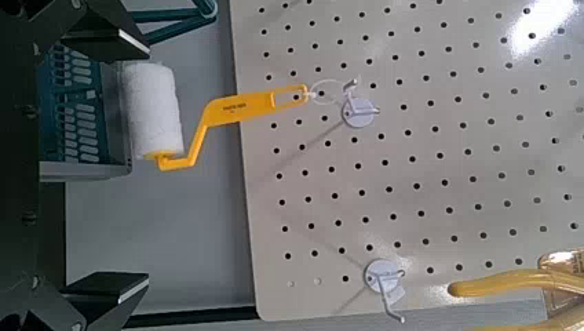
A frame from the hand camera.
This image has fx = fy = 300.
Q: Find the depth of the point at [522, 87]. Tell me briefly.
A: The depth is 31.4 cm.
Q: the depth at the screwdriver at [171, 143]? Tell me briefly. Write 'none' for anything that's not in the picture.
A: none
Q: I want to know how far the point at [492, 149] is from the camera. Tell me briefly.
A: It's roughly 31.0 cm from the lens.
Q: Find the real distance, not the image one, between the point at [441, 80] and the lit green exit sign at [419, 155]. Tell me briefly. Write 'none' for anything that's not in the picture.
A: none
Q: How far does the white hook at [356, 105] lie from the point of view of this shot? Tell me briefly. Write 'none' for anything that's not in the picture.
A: Maybe 32.9 cm.
